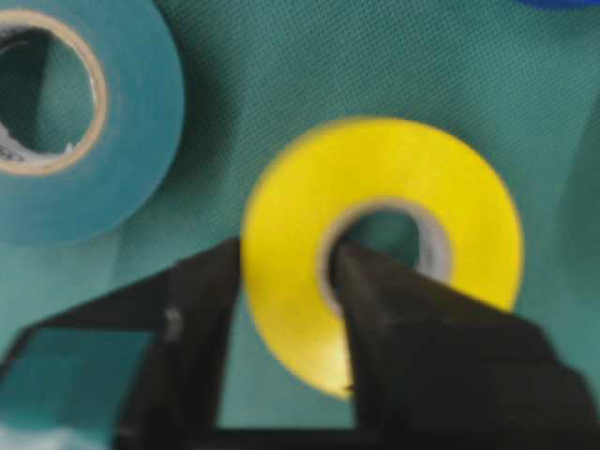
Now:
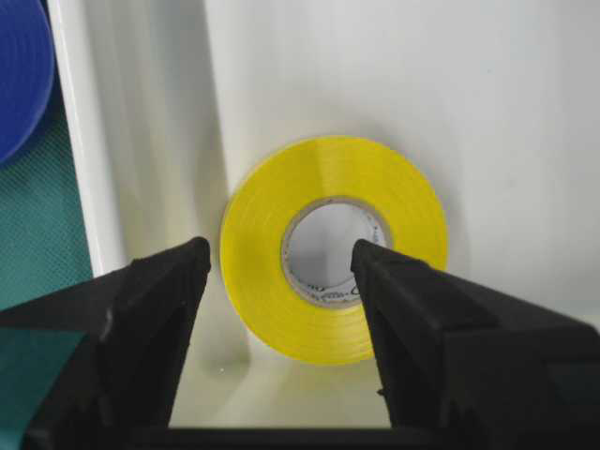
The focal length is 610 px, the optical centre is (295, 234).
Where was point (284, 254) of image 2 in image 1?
moved
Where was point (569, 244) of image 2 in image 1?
out of view
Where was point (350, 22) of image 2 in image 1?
out of view
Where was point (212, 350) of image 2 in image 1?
out of view
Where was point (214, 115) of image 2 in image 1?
out of view
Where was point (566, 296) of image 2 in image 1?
out of view
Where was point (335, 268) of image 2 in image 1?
out of view
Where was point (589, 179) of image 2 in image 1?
out of view
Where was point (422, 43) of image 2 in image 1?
out of view
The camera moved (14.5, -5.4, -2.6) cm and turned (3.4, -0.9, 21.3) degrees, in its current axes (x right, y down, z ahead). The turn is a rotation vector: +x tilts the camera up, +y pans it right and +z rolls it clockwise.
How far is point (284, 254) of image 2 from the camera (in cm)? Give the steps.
Same point in image 1: it moved, so can't triangulate
Estimated depth ≈ 19.2 cm
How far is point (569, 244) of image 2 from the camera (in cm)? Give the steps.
Same point in image 1: out of view, so can't triangulate
Estimated depth ≈ 22.7 cm
